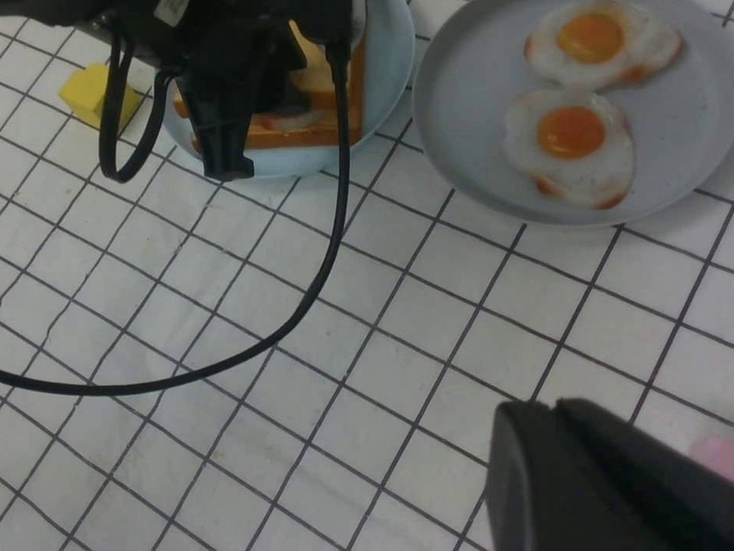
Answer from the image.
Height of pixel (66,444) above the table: 0.000 m.
